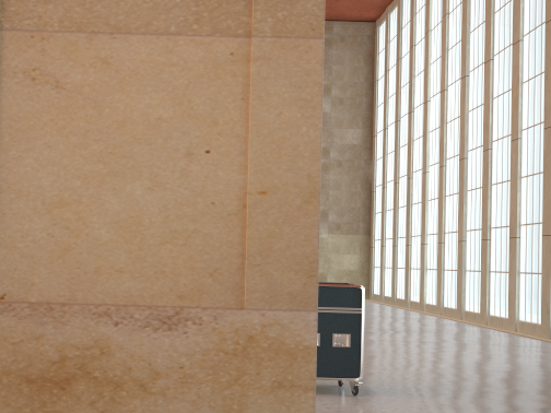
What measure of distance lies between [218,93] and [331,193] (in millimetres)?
54742

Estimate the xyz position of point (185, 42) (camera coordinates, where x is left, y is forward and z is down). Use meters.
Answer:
(0.69, 7.36, -1.25)

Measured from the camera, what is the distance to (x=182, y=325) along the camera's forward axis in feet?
23.6

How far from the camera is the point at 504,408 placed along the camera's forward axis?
12.9 metres

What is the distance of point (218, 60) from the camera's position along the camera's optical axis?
7.37m

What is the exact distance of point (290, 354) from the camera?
7.27m

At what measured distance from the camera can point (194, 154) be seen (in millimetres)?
7315

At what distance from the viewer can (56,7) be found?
7282 mm

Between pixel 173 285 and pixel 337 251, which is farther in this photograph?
pixel 337 251

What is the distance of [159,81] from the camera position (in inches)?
288

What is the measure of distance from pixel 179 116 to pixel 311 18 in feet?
4.09

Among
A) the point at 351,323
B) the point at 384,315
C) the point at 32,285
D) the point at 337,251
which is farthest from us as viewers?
the point at 337,251

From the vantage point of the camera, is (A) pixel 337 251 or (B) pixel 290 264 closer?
(B) pixel 290 264

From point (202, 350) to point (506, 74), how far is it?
104 ft

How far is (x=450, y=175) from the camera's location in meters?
44.3

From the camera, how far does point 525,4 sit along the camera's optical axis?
116ft

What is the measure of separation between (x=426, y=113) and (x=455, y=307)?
1064 cm

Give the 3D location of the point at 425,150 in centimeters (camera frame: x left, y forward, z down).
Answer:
(-733, 4843, -276)

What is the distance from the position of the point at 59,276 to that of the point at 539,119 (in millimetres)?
28582

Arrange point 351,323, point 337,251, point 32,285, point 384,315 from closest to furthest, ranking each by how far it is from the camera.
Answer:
point 32,285, point 351,323, point 384,315, point 337,251

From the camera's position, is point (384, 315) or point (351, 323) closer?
point (351, 323)

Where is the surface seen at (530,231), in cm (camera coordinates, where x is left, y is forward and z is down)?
(-868, 3399, 85)

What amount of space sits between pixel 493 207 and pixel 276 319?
31941mm
